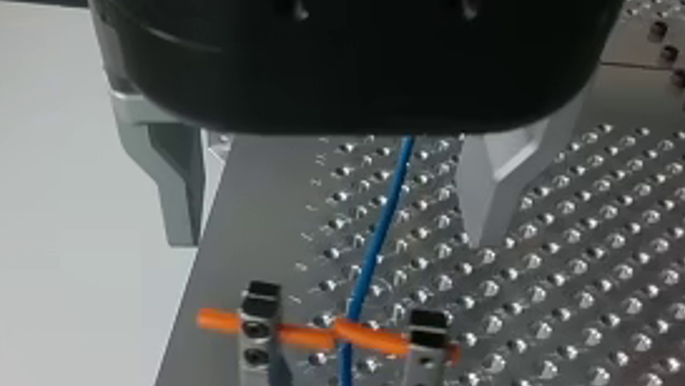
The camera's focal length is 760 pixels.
The spot at (357, 201) lies at roughly 0.38m from the camera.
The camera depth at the orange pin located at (302, 334) is 0.12m.
The distance from the camera to the spot at (314, 254) comes out to 0.35m.
The spot at (33, 26) sits 1.77m from the camera.
Between the spot at (141, 329) and the spot at (329, 159), the lens is nearest to the spot at (329, 159).
From where the picture was taken, the spot at (324, 379) is about 0.30m away.
